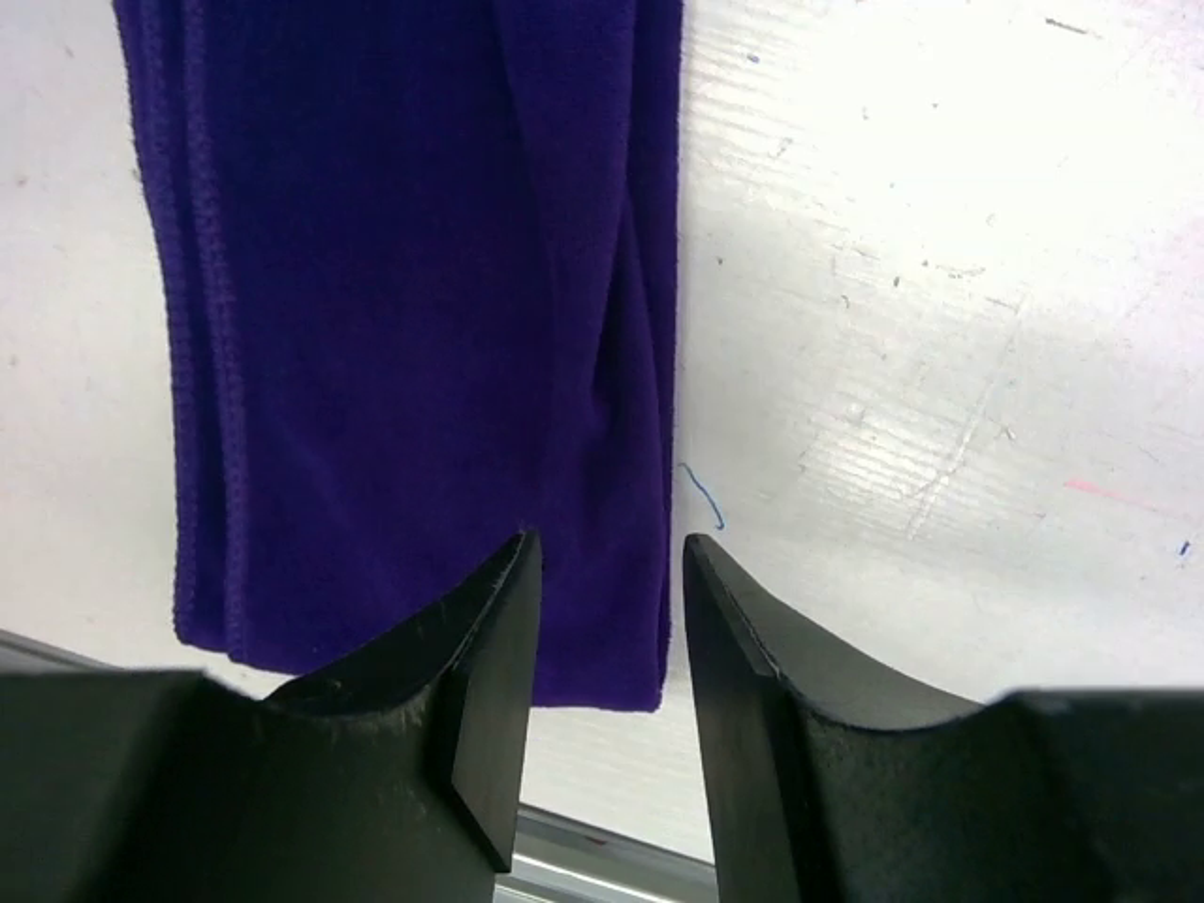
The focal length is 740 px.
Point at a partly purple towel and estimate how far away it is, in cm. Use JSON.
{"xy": [411, 198], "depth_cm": 19.0}
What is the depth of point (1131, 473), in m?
0.20
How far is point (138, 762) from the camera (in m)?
0.03
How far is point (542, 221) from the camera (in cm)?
18.5
